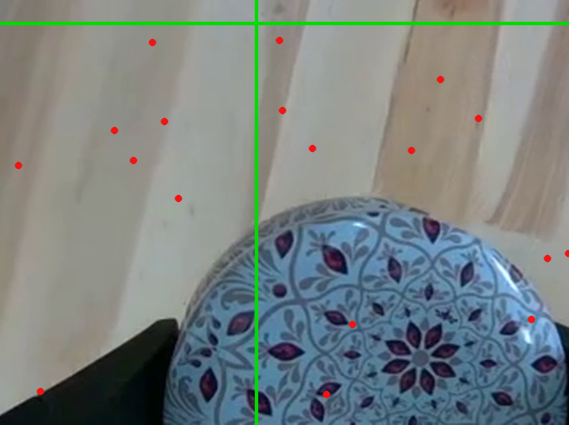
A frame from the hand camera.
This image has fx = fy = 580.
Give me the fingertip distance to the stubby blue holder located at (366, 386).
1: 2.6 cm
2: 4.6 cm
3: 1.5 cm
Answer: 1
